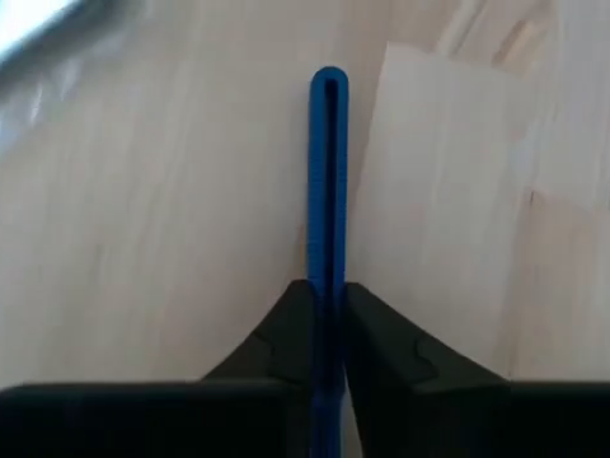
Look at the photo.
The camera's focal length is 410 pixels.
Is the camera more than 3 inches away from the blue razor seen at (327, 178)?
yes
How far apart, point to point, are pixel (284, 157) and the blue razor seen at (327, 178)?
0.6 inches
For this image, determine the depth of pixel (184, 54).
4.6 inches
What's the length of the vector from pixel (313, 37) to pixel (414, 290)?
3.0 inches
